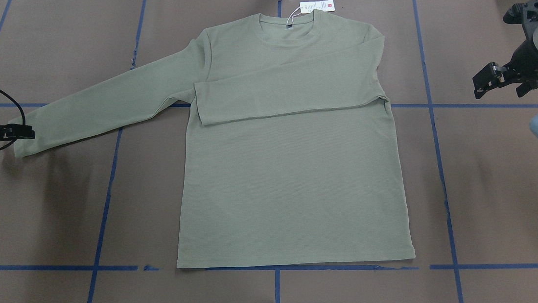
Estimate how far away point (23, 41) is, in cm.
96.2
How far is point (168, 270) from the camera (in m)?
0.755
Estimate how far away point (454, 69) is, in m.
0.941
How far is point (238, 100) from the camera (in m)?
0.897
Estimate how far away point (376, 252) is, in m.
0.766
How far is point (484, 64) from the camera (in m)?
0.946
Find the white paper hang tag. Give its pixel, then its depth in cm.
(326, 5), 101.8 cm
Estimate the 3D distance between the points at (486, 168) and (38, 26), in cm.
127.6
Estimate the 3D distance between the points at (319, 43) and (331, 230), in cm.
51.8
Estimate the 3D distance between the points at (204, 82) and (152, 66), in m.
0.157
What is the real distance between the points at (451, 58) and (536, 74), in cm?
37.5
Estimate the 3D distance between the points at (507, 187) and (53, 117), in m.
1.145
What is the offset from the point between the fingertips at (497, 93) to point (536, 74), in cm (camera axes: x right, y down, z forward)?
-1.3, -1.3, -13.3
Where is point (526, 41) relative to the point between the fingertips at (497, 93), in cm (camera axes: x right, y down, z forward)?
-3.6, -6.8, -13.9
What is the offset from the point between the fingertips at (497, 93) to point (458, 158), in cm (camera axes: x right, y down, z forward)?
-2.2, 14.1, 12.2
